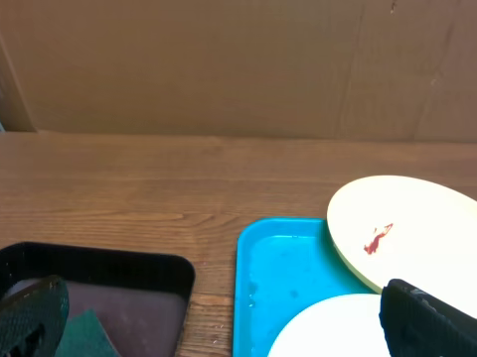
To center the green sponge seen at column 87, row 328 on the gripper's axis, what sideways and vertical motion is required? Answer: 10.0 cm to the left, 13.1 cm down
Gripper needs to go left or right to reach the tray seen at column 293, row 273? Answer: Right
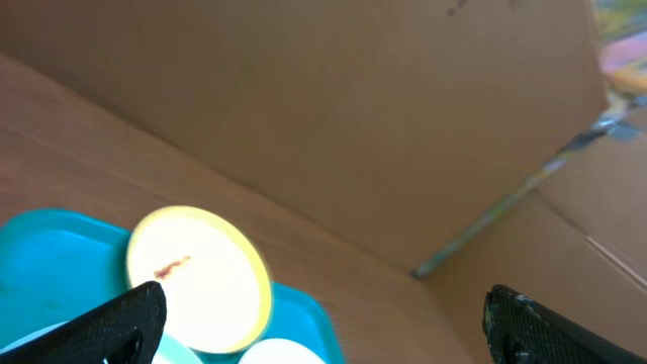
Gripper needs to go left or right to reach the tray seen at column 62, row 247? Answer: Left
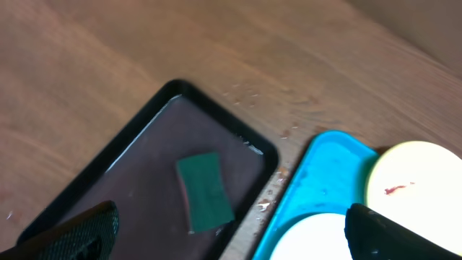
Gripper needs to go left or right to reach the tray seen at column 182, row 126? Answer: Left
